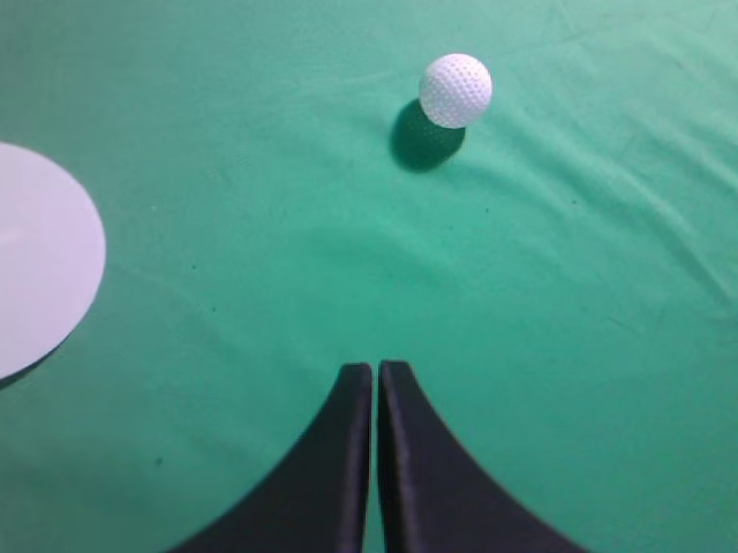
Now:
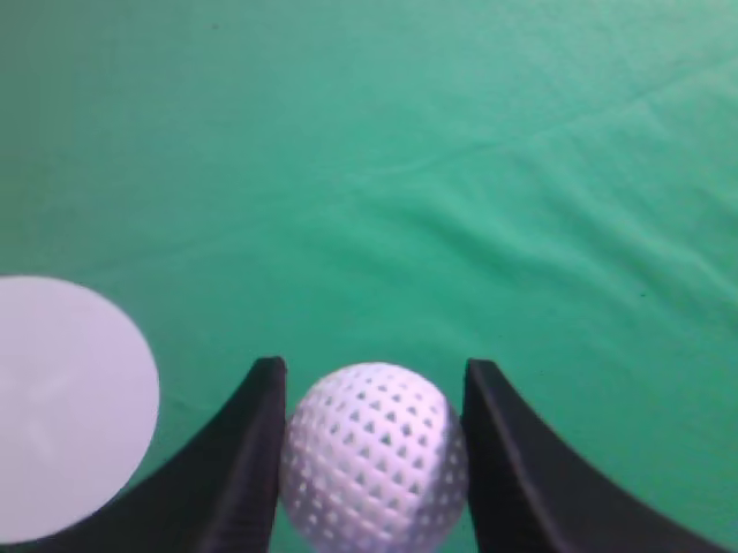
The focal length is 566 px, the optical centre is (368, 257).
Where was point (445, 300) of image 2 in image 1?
[391, 193]
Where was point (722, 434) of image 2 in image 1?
[651, 329]
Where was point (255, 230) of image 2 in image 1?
[219, 121]
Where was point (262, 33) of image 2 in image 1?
out of view
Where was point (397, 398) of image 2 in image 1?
moved
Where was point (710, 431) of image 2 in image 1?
[639, 325]
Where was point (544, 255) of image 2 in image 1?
[484, 161]
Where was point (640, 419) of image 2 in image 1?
[571, 310]
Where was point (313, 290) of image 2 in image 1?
[268, 176]
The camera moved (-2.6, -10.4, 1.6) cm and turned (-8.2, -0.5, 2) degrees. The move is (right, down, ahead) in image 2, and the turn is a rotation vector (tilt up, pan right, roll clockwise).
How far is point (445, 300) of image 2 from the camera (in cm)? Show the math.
Match in image 1: (391, 193)
Lens distortion: small
Corrected for the turn = (391, 193) rotated by (8.2, 0.5, -2) degrees = (393, 108)
Shift in y = 108 - 300 = -192 px
Pixels from centre = 108 - 257 = -149 px
Depth = (focal length · move down - pixels from centre · move ahead) / shift = (566 · (-10.4) - (-149) · 1.6) / (-192) = (-5886.4 - (-238.4)) / (-192) = -5648 / (-192) = 29.4 cm
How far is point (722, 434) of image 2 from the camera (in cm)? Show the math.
Match in image 1: (651, 329)
Lens distortion: small
Corrected for the turn = (651, 329) rotated by (8.2, 0.5, -2) degrees = (656, 238)
Shift in y = 238 - 434 = -196 px
Pixels from centre = 238 - 257 = -19 px
Depth = (focal length · move down - pixels from centre · move ahead) / shift = (566 · (-10.4) - (-19) · 1.6) / (-196) = (-5886.4 - (-30.4)) / (-196) = -5856 / (-196) = 29.9 cm
